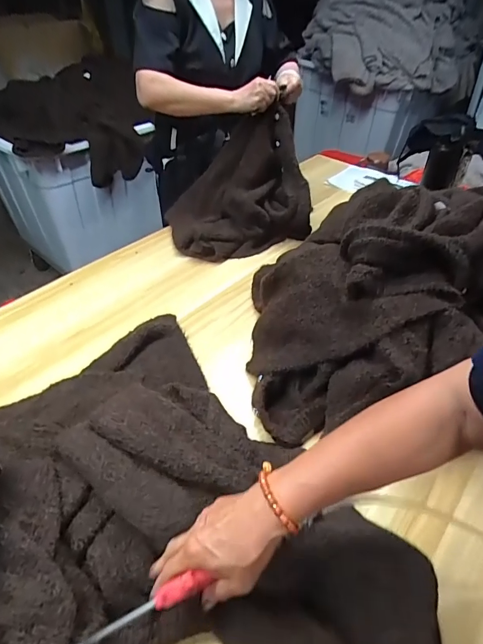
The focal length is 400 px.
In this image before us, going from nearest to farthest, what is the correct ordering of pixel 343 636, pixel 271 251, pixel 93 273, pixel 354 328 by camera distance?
1. pixel 343 636
2. pixel 354 328
3. pixel 93 273
4. pixel 271 251

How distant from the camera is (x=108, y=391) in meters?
0.645

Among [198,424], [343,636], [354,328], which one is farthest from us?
[354,328]

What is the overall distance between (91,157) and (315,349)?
1165 millimetres

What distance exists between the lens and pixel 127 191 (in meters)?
1.580

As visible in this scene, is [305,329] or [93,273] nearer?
[305,329]

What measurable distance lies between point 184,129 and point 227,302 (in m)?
0.486

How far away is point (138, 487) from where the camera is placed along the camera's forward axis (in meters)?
0.472

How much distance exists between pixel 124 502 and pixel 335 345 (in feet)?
1.238

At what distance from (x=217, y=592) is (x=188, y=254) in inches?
29.94

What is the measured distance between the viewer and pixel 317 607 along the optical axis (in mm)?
412

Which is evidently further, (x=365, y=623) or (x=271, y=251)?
(x=271, y=251)

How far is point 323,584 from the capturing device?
16.99 inches

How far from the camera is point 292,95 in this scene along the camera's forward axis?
1.024 m

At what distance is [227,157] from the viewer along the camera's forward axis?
1.080 metres

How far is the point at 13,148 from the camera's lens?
127.9 centimetres

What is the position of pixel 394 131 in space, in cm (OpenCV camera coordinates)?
(95.4, -118.7, 251.8)

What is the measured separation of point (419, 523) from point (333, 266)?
398 mm

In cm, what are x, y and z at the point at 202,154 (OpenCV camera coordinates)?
(-10.8, -46.2, 111.3)

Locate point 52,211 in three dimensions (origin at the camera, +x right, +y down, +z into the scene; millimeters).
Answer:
(-698, -408, 1494)

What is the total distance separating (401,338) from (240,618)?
0.402m

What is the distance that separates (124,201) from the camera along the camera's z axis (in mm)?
1577

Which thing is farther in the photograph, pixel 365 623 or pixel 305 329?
pixel 305 329
